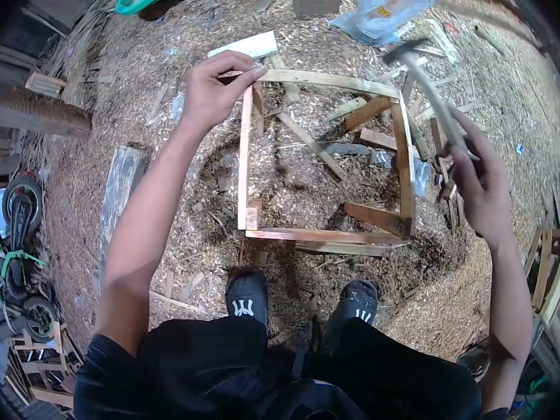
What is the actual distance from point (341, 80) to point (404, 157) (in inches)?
5.89

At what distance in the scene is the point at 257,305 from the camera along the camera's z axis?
0.50m

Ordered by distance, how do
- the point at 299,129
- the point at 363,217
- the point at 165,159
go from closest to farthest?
1. the point at 165,159
2. the point at 363,217
3. the point at 299,129

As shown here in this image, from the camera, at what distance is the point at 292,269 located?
1.740 ft

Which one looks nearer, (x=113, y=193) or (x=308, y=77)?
(x=308, y=77)

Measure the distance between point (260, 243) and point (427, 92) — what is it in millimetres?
463

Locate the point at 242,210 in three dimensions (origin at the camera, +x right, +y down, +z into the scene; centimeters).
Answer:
(-4.8, 0.1, 27.2)

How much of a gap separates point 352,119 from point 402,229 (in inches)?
11.71

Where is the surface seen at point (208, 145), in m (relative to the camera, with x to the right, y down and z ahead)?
(-0.183, -0.169, 0.520)

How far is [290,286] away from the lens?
20.92 inches

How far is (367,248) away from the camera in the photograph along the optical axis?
1.559 feet

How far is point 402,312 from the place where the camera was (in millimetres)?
523

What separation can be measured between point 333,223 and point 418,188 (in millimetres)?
225

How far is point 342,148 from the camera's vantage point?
1.630 feet

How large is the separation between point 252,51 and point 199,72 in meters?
0.35

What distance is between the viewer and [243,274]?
531 millimetres

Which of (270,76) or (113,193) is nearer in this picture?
(270,76)

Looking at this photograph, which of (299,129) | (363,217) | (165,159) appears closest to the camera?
(165,159)

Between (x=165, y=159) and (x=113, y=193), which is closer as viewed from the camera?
(x=165, y=159)

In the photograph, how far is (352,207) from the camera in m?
0.46

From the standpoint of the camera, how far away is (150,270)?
0.26 m

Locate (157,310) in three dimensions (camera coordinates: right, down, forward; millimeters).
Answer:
(-419, 343, 593)

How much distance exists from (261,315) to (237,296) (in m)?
0.08
